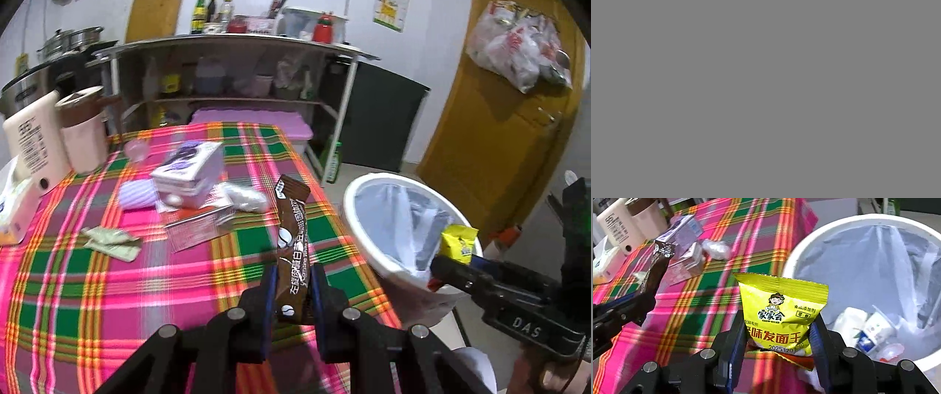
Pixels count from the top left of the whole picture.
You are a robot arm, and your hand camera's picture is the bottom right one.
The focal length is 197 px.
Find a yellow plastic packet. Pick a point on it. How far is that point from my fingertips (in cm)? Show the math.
Where the fingertips would meet: at (778, 322), depth ≈ 12.9 cm
Yellow plastic packet: at (782, 311), depth ≈ 9.9 cm
Forward = object depth - fingertip depth = 9.9 - 12.9 = -3.0 cm
Right of the fingertips ≈ 0.2 cm
Down from the fingertips ≈ -1.4 cm
Straight-line distance = sqrt(forward^2 + right^2 + down^2) = sqrt((-3.0)^2 + 0.2^2 + (-1.4)^2) = 3.3 cm
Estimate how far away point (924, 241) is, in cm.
23.1
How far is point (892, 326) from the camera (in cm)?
25.5
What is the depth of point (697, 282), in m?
0.28
